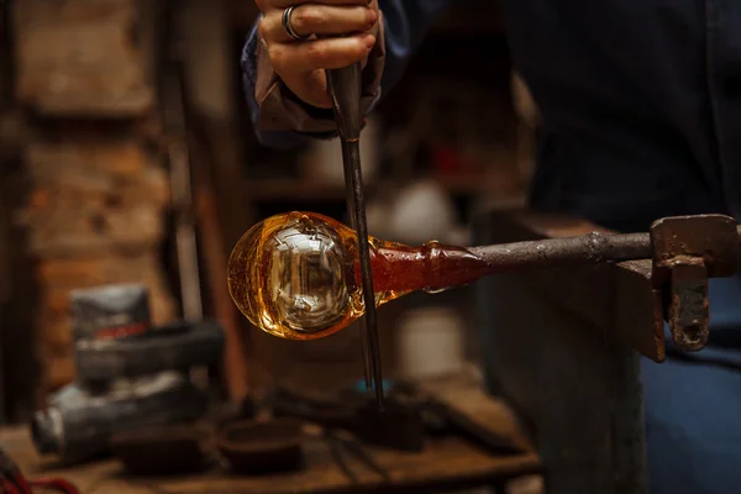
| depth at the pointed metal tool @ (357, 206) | 85.7 centimetres |
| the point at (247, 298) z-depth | 89.1 centimetres |
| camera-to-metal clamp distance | 86.7 centimetres |
